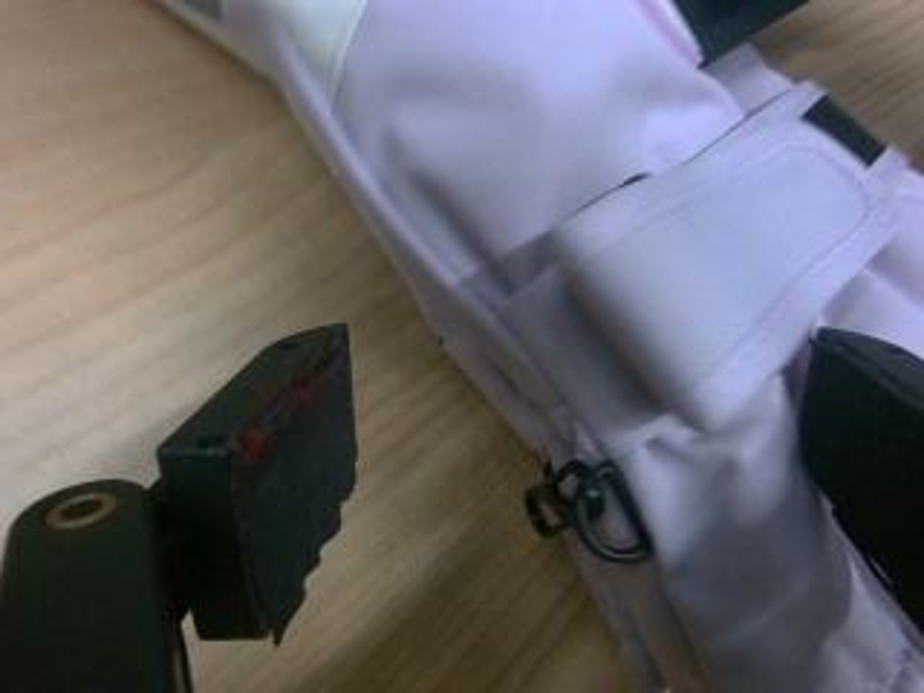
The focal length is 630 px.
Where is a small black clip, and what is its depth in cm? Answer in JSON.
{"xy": [581, 509], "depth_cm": 9.4}
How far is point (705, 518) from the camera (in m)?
0.091
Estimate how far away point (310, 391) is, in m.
0.079
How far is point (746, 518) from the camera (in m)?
0.091
